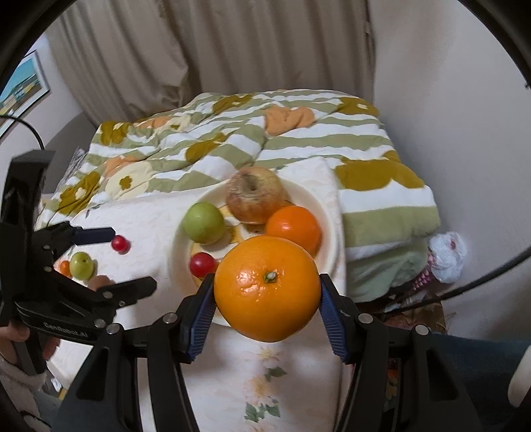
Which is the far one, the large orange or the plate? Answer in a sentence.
Of the large orange and the plate, the more distant from the viewpoint is the plate.
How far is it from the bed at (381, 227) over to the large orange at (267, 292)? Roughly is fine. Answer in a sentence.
The real-world distance between the bed and the large orange is approximately 38 cm.
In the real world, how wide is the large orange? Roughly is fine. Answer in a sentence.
The large orange is roughly 5 cm across.
